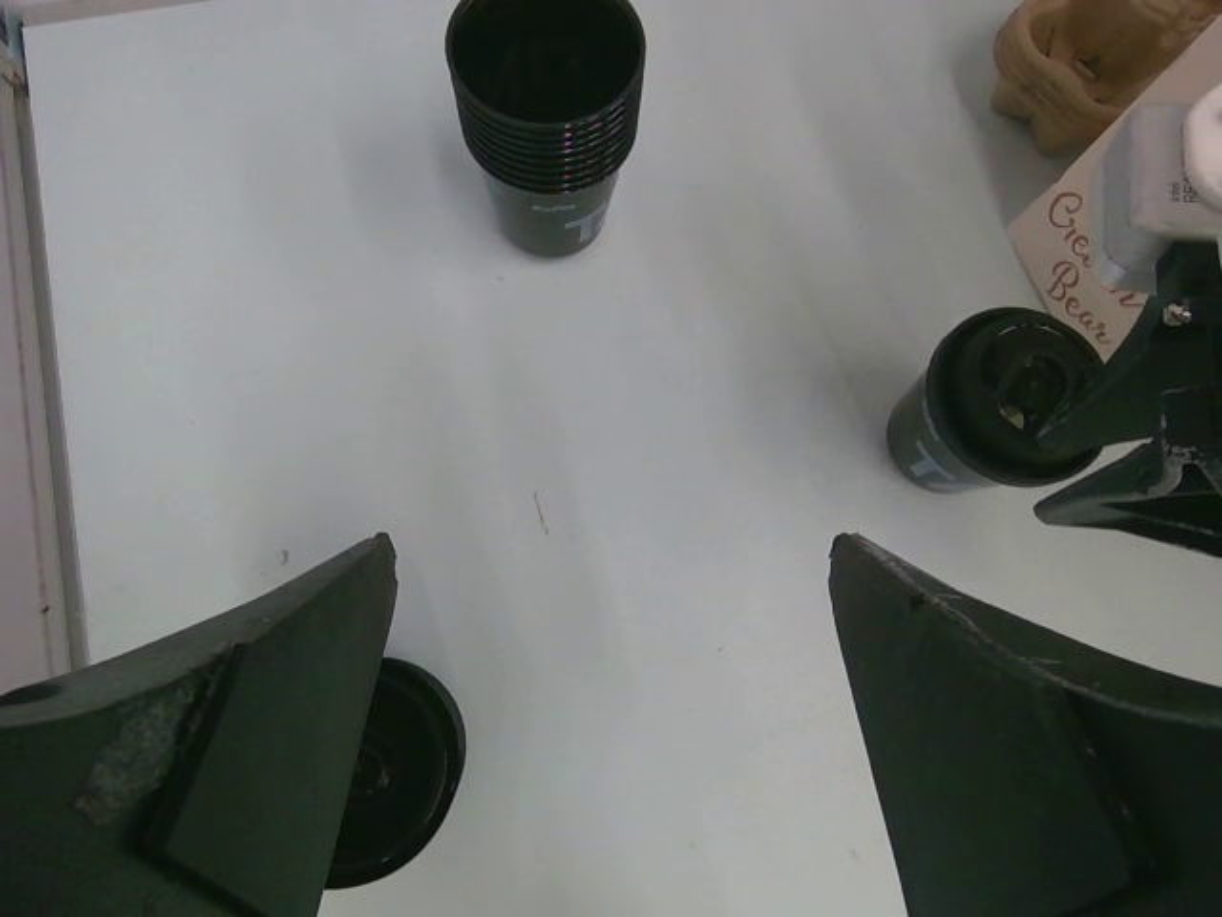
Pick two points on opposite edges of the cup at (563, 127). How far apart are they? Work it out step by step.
True size ≈ 8.2 cm
Edges: (461, 127), (636, 127)
Size in the image = 636 - 461 = 175 px
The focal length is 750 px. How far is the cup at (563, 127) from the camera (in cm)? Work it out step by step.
Distance = focal length × true size / size in the image = 750 × 8.2 / 175 = 35.1 cm
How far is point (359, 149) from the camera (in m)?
0.462
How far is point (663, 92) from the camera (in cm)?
48.8
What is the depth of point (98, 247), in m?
0.435
